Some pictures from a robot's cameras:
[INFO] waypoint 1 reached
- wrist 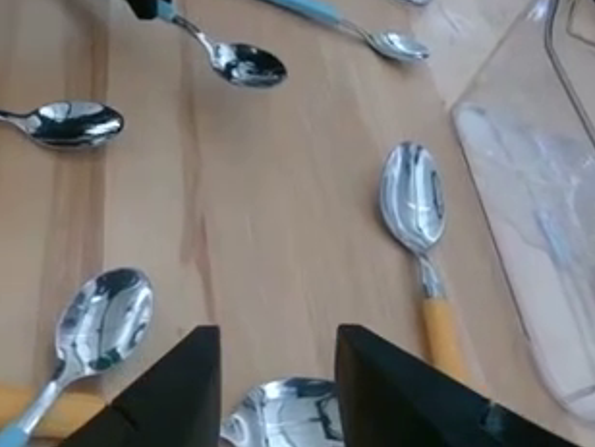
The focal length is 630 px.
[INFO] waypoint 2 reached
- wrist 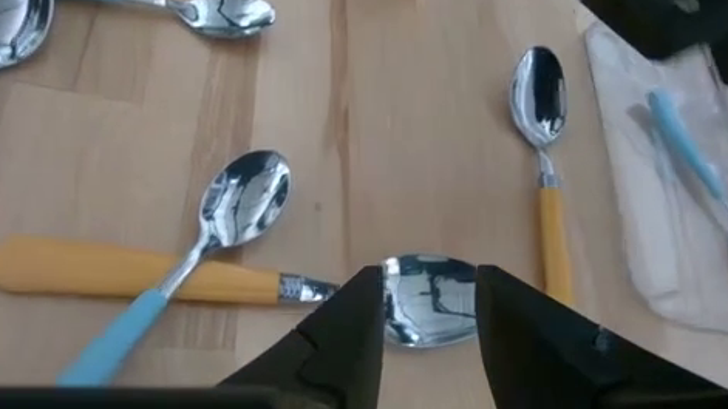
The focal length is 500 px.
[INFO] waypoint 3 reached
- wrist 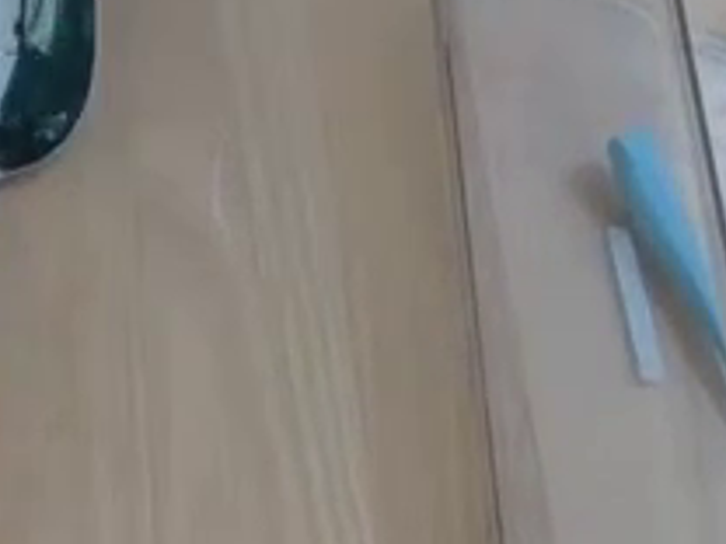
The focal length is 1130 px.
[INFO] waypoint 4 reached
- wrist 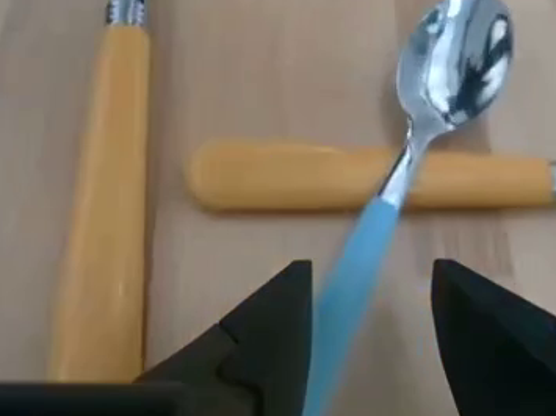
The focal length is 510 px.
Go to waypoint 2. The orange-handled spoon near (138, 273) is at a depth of 18.2 centimetres.
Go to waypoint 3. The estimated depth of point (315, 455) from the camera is 23.2 centimetres.
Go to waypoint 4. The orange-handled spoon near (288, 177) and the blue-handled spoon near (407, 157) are 3.4 centimetres apart.
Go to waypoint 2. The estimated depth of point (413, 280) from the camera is 21.4 centimetres.
